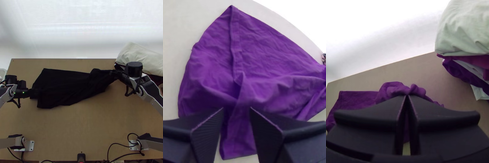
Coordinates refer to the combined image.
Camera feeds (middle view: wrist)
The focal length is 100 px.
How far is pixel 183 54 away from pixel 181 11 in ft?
0.377

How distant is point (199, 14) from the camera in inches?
7.09

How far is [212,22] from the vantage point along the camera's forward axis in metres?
0.192

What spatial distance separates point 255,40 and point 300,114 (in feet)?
0.712

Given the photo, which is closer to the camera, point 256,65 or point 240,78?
point 240,78

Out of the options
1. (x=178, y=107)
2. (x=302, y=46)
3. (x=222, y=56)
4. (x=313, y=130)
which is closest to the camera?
(x=313, y=130)

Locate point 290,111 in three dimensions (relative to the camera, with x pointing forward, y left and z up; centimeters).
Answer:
(22.2, -11.0, -7.0)

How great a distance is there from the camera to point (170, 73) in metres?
0.137

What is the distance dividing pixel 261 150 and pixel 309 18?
606 millimetres

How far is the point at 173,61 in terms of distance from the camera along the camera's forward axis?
0.464ft

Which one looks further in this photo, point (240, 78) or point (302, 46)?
point (302, 46)

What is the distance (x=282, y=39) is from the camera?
28.1cm

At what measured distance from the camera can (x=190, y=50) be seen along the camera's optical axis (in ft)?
0.526

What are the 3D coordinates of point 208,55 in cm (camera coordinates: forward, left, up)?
(16.3, 5.9, 4.4)

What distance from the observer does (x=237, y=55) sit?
19.5 cm

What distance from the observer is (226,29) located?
7.86 inches

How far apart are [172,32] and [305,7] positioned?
540 millimetres

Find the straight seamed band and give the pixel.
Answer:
[236, 45]
